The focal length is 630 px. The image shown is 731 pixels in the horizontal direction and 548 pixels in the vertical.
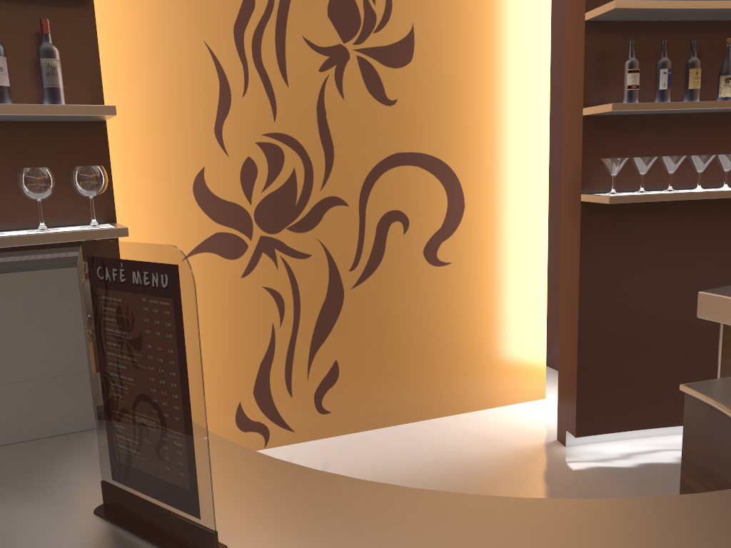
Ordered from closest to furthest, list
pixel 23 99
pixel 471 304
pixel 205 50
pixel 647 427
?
1. pixel 23 99
2. pixel 205 50
3. pixel 647 427
4. pixel 471 304

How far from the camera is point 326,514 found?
0.93 meters

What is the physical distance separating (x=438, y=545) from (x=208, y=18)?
301 centimetres

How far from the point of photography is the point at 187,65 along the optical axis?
319 centimetres

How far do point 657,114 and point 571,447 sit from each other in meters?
1.83

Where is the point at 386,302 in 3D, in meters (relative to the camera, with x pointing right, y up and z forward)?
(0.13, -0.17, 3.76)

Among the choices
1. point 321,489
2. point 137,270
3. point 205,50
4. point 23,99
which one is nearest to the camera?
point 137,270

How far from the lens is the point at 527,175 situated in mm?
3944

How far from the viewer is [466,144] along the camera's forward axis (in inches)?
149

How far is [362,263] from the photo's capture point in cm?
367

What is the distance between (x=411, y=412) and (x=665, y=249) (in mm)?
1737

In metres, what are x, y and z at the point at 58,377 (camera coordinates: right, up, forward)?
(-0.59, -0.20, 1.23)

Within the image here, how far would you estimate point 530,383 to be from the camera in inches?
165

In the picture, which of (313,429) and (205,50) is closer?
(205,50)

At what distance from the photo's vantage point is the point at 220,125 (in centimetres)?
330

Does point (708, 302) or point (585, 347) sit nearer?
point (708, 302)

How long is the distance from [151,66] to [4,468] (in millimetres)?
2488

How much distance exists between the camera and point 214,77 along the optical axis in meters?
3.25

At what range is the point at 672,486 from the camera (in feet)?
10.1

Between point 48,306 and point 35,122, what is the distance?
1.38 meters

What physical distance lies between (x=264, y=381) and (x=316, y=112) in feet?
5.01

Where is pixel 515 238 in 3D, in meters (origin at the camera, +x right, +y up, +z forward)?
(0.95, 0.22, 3.99)

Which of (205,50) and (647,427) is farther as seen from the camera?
(647,427)
